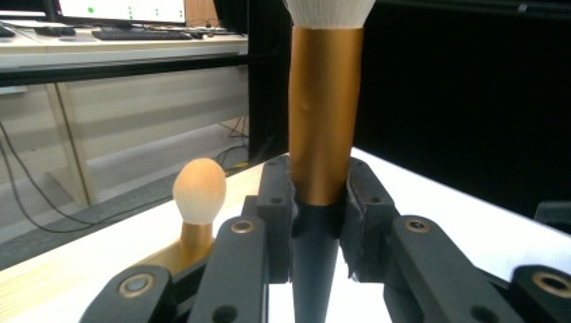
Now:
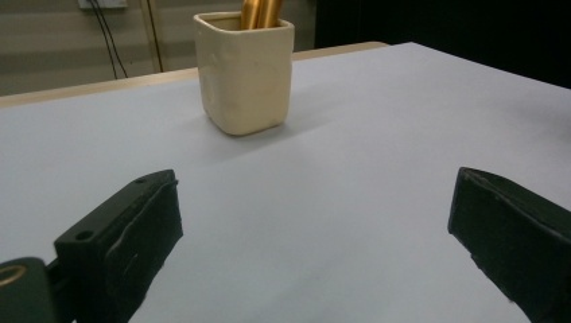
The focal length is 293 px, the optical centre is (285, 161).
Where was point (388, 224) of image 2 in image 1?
out of view
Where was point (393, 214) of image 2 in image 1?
out of view
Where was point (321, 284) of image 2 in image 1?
out of view
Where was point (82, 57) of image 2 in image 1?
out of view
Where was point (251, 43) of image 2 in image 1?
out of view
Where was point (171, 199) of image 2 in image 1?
on the gripper
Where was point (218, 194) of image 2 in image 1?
out of view
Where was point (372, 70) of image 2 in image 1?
hidden
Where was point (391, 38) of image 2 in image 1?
hidden
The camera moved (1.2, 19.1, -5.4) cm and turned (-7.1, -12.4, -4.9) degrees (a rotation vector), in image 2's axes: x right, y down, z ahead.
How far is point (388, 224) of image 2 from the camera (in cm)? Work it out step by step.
Same point in image 1: out of view, so can't triangulate
Depth ≈ 23.0 cm
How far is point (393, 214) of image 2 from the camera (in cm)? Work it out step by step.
Same point in image 1: out of view, so can't triangulate
Depth ≈ 23.8 cm
